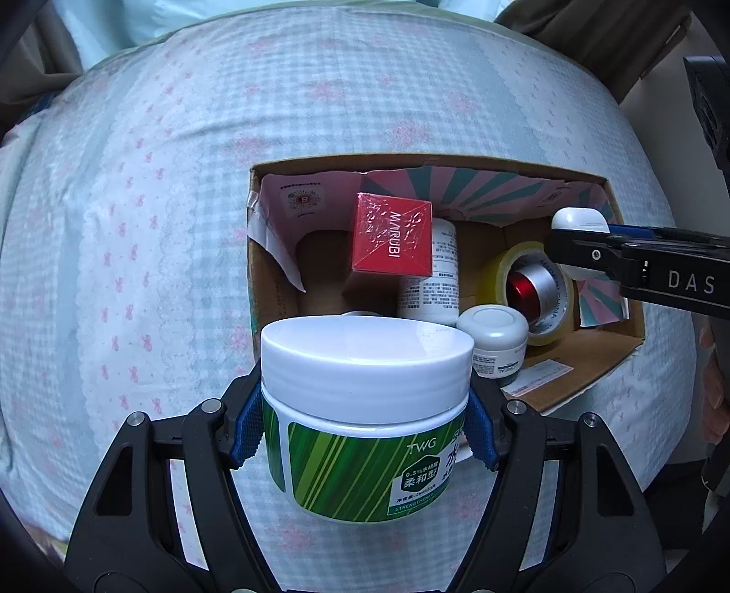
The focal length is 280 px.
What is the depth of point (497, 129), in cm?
31.7
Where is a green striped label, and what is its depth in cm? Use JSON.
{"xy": [346, 473], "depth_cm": 6.6}
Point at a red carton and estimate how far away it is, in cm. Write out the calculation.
Pixel: (393, 240)
Edge pixels: (352, 240), (431, 248)
Span in pixels = √((431 − 352)² + (248 − 240)²) = 79 px
Physical span ≈ 4.2 cm
Distance from the camera = focal length × physical span ÷ span in pixels = 280 × 4.2 ÷ 79 = 14.9 cm
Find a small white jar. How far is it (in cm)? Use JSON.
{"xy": [495, 338], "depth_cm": 18.0}
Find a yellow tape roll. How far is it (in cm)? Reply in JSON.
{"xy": [529, 292], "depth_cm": 22.3}
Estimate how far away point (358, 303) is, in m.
0.237
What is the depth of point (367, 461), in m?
0.065
